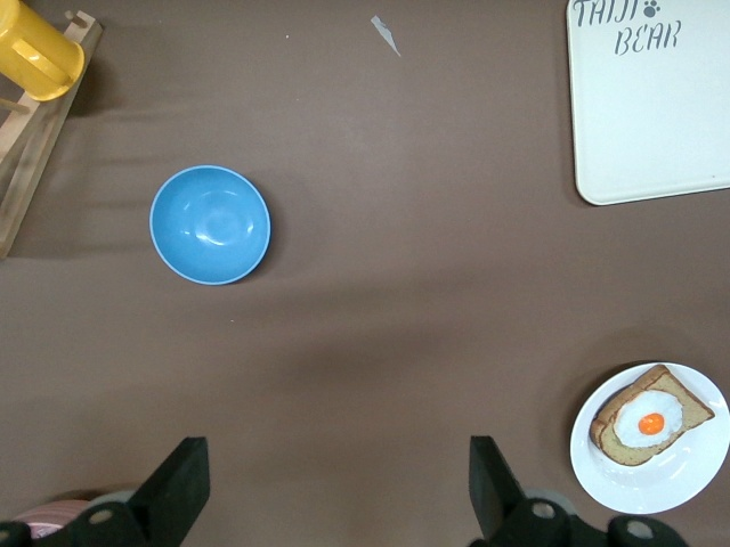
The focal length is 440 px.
### What depth does the camera see pixel [140, 288] at?
1) 0.557 m 2) 1.051 m
1

### Is pixel [703, 233] less than 0.32 m out from the lens?
1) Yes 2) No
2

### Report the depth value at pixel [75, 318].
1) 0.560 m 2) 0.912 m
1

### what is distance of pixel [229, 487] to the camera
1) 0.608 m 2) 1.328 m
1

### Estimate the distance from the camera to pixel [335, 487].
1) 0.616 m 2) 0.388 m
1

### From the camera, how far is pixel [469, 180]?
1) 1.192 m 2) 0.555 m
2

